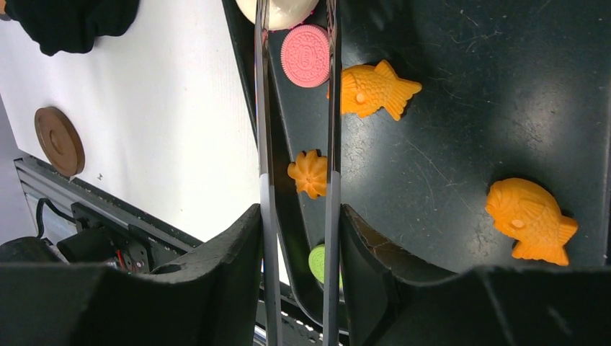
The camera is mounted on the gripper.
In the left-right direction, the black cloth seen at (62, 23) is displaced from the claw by 24 cm left.
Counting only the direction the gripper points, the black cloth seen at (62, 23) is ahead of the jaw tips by 23 cm.
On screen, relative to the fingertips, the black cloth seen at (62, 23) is higher.
